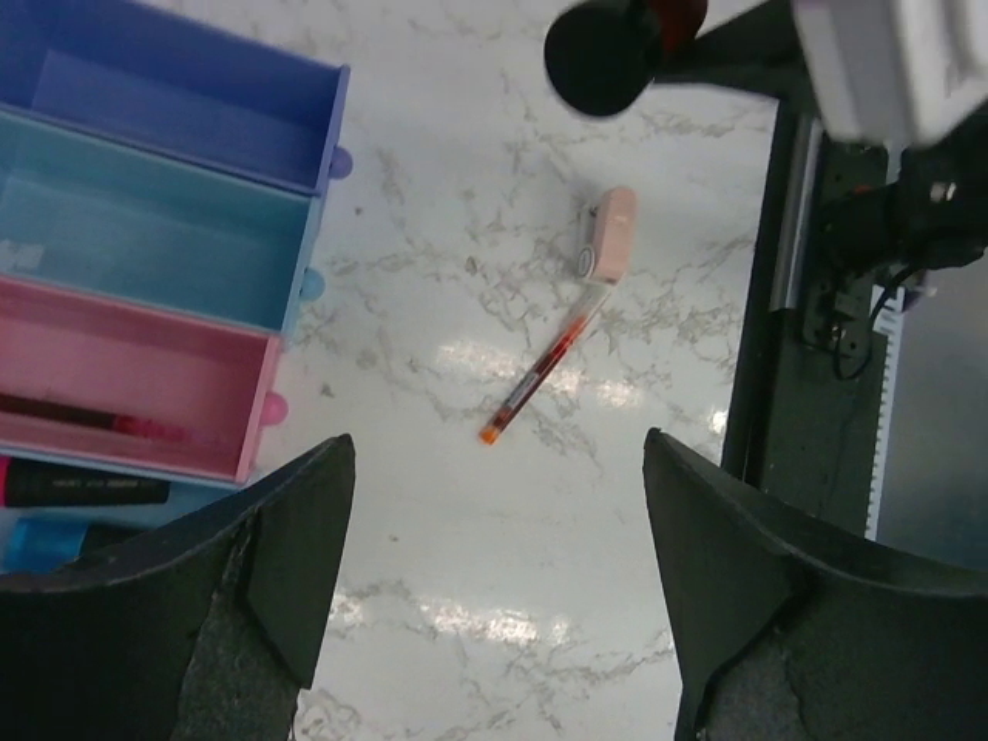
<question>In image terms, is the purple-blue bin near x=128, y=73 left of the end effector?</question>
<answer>yes</answer>
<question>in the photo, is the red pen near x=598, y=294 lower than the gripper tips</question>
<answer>no</answer>
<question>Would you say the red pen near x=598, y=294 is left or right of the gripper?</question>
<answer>right</answer>
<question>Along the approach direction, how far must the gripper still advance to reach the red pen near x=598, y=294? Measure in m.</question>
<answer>0.245 m</answer>
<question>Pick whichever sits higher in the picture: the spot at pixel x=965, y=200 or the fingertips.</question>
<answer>the spot at pixel x=965, y=200</answer>
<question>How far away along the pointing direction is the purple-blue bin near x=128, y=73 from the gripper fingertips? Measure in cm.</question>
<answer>28.1 cm</answer>
